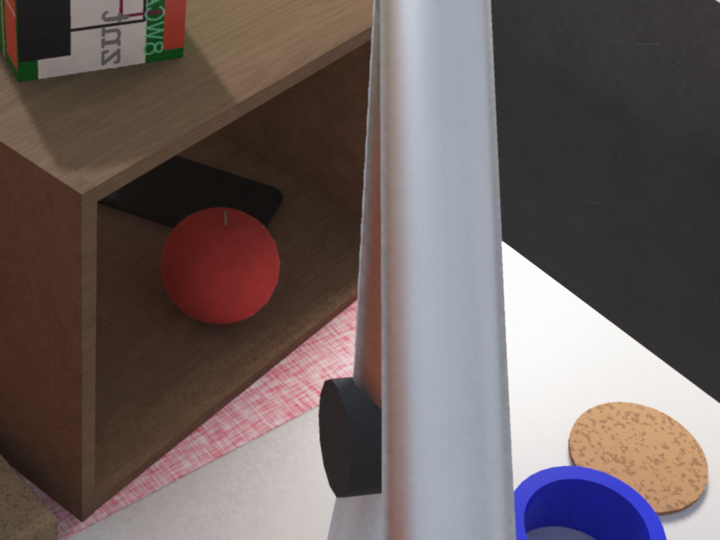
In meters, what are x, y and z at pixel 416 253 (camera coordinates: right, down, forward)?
(0.019, -0.006, 0.428)

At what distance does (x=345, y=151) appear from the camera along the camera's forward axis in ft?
3.171

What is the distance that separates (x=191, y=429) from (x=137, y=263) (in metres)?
0.155

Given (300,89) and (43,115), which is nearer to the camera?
(43,115)

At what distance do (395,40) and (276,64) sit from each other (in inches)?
9.44

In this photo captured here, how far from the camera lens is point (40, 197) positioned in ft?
2.021

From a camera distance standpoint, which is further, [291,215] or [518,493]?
[291,215]

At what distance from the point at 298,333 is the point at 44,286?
0.872 feet

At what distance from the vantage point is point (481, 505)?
39.3cm

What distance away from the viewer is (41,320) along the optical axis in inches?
26.49

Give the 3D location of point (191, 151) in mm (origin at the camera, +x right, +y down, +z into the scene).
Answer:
(-135, -96, 1026)

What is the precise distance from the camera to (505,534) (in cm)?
39.5

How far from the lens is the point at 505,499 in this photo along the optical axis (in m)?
0.400

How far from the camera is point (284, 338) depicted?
884 millimetres

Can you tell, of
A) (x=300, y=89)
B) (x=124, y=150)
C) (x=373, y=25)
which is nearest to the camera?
(x=373, y=25)

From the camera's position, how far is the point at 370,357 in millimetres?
571

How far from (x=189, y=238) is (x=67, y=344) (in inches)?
7.45
